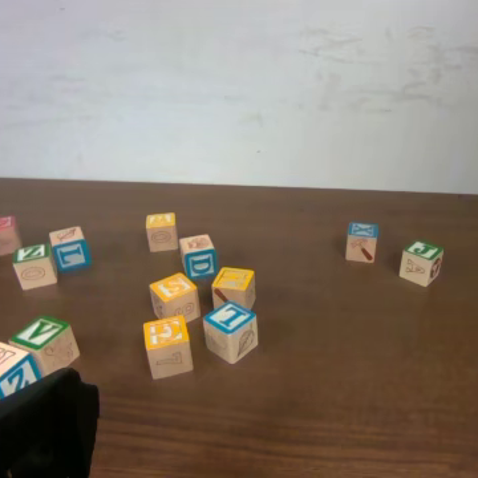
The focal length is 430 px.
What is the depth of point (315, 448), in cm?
26.9
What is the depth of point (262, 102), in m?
0.573
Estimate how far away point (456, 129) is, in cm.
57.7
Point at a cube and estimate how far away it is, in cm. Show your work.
Position in the image: (167, 337)
Opposite edges: (162, 319), (173, 375)
Apparent span = √((173 − 162)² + (375 − 319)²) = 57 px
True span ≈ 4.2 cm
Distance from the camera = focal length × true span ÷ apparent span = 430 × 4.2 ÷ 57 = 31.7 cm
